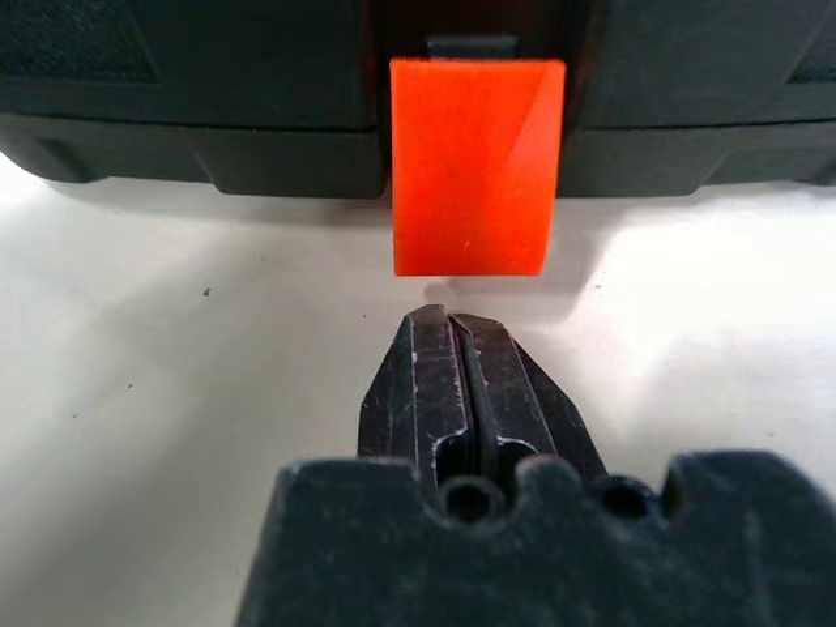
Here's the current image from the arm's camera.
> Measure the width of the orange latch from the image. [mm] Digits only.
26
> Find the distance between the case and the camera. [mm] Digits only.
97
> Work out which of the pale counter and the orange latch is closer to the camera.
orange latch
